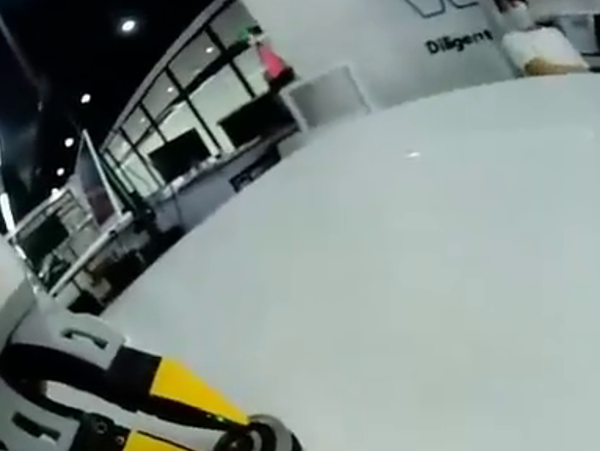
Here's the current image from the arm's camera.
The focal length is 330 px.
### What's the depth to the surface at (522, 283)?
~15.5 cm.

### How far does the surface at (95, 321) lie from the point of view of this shot?
~13.7 cm.

### Could you estimate how far the surface at (311, 54) is from the camera?
~235.2 cm.

